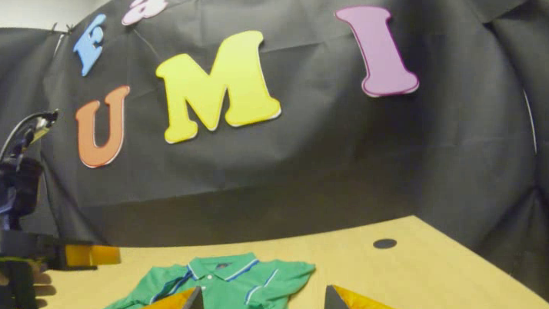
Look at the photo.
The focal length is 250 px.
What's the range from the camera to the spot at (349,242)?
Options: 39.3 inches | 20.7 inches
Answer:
20.7 inches
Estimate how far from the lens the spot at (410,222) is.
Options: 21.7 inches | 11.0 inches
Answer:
21.7 inches
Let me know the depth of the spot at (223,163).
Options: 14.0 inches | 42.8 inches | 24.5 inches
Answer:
24.5 inches
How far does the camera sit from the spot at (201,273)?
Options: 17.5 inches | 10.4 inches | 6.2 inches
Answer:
17.5 inches
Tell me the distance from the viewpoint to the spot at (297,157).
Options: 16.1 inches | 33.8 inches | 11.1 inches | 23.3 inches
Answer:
23.3 inches
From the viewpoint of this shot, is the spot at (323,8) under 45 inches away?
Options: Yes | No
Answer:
Yes
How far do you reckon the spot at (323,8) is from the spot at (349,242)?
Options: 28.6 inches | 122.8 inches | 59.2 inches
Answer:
28.6 inches
